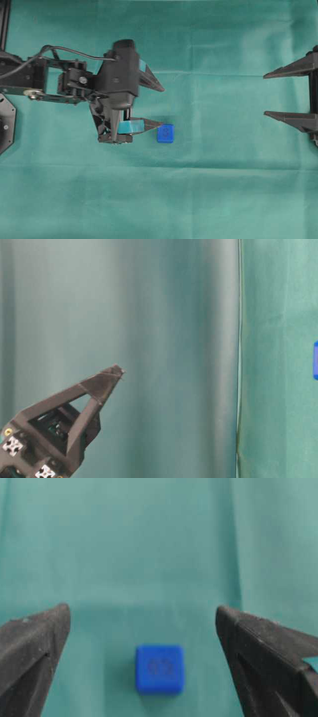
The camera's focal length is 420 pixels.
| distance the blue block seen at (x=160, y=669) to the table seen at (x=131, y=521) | 0.164 m |
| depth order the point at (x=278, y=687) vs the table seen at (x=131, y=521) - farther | the table seen at (x=131, y=521) |
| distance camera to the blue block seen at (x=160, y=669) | 0.337 m |
